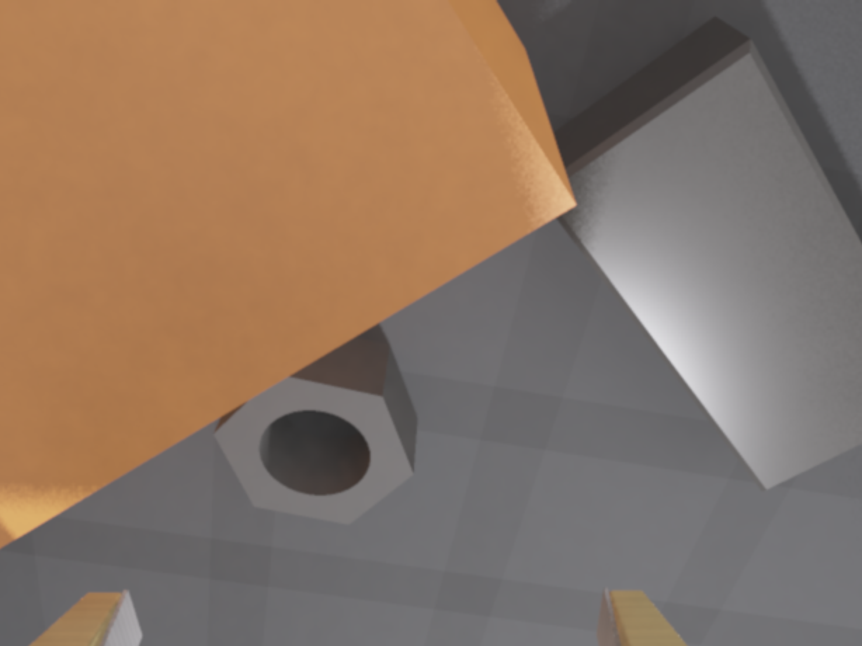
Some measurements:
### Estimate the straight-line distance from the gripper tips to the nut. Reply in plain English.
Distance from the fingertips to the nut: 5.0 centimetres.

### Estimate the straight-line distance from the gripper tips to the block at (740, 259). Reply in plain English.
Distance from the fingertips to the block at (740, 259): 7.5 centimetres.

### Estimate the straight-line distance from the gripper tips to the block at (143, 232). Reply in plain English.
Distance from the fingertips to the block at (143, 232): 6.4 centimetres.

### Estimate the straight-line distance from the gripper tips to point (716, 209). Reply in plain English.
Distance from the fingertips to point (716, 209): 7.6 centimetres.

